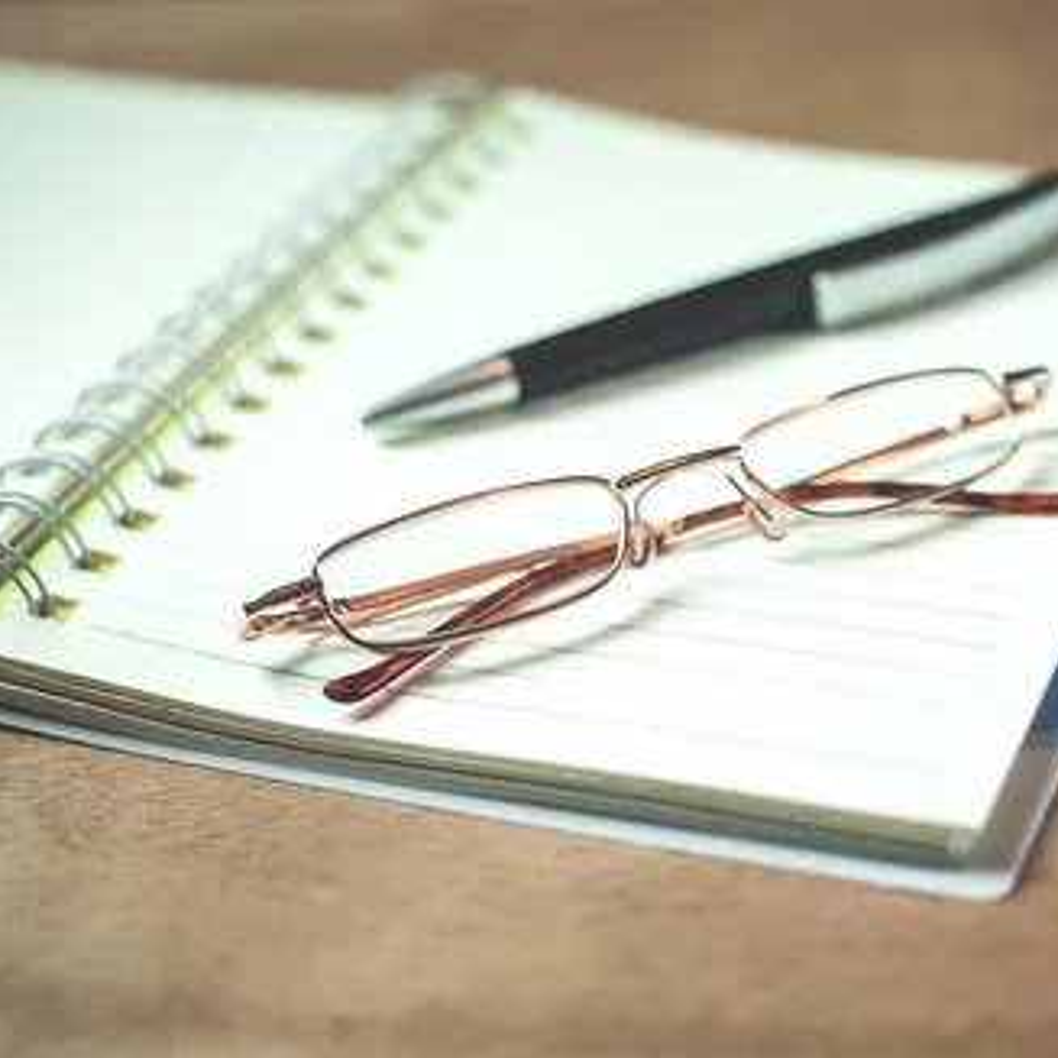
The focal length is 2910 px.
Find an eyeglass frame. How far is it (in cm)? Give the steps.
Pixel: (645, 535)
Edges: (244, 639), (1046, 393)
Apparent span = sqrt((1046 - 244)^2 + (639 - 393)^2) = 839 px
True span ≈ 12.7 cm
Distance = focal length * true span / apparent span = 2910 * 12.7 / 839 = 44.0 cm
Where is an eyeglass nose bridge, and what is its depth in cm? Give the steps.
Pixel: (697, 464)
Edges: (629, 506), (768, 490)
Apparent span = sqrt((768 - 629)^2 + (506 - 490)^2) = 140 px
True span ≈ 2.2 cm
Distance = focal length * true span / apparent span = 2910 * 2.2 / 140 = 45.7 cm
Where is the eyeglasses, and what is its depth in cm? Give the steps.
Pixel: (609, 525)
Edges: (241, 635), (1043, 396)
Apparent span = sqrt((1043 - 241)^2 + (635 - 396)^2) = 837 px
True span ≈ 13.3 cm
Distance = focal length * true span / apparent span = 2910 * 13.3 / 837 = 46.2 cm
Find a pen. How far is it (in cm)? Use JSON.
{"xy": [758, 302], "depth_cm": 50.5}
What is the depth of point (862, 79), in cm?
63.3
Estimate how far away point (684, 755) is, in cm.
41.7
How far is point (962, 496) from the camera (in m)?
0.466
